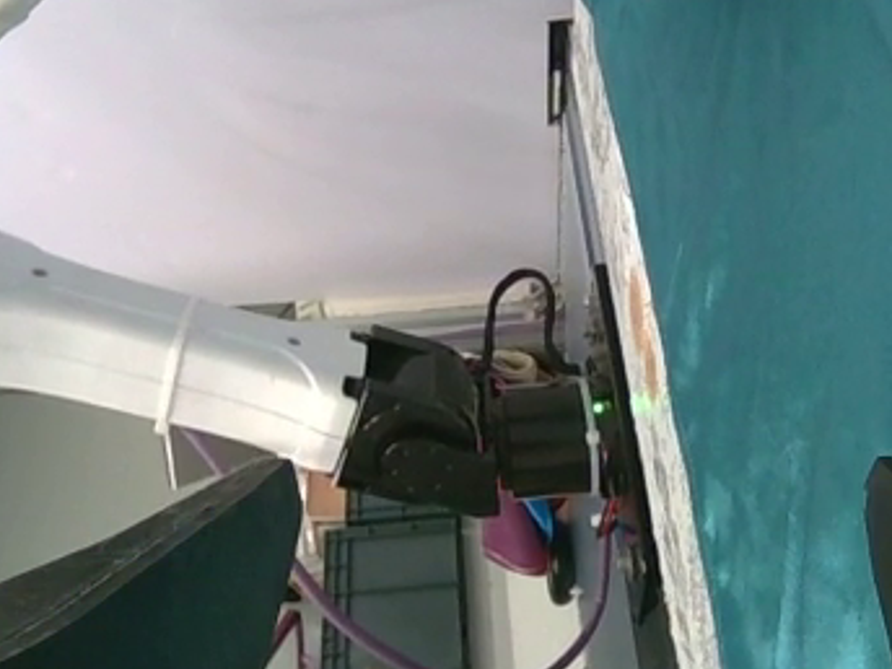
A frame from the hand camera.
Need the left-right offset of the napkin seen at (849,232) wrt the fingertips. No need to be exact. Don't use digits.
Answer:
right by five centimetres
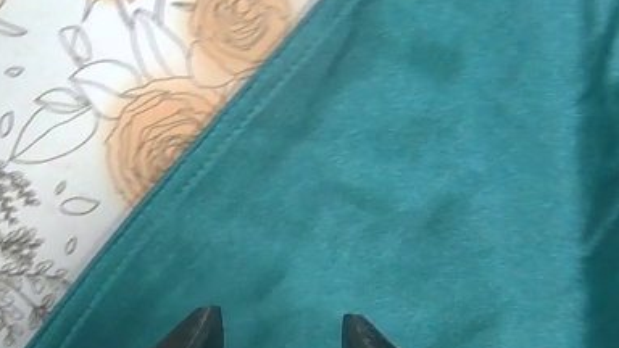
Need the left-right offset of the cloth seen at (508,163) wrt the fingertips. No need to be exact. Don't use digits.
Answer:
right by seven centimetres
